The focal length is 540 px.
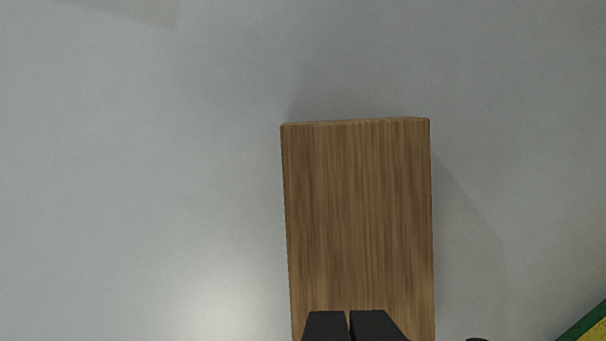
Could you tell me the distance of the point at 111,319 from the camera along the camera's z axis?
180 millimetres

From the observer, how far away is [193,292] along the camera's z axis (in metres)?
0.179

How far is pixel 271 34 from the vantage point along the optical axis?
0.169 meters

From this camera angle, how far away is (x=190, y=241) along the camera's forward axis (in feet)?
0.579

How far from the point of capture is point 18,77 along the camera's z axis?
17.0 cm

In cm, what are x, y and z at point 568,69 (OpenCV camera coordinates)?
(8.3, -3.2, 17.0)

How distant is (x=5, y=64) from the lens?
6.69 inches

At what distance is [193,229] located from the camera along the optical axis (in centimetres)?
17.6

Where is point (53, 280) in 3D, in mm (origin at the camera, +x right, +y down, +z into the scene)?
(-82, 36, 178)

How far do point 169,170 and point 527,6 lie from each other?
4.85 inches

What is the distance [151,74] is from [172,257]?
0.059 metres

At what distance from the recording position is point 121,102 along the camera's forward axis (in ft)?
0.562

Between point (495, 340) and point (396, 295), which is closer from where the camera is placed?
point (396, 295)

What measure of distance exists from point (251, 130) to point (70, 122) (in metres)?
0.057

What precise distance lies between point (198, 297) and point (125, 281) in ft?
0.080

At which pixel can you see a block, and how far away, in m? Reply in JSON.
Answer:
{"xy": [360, 220], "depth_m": 0.144}
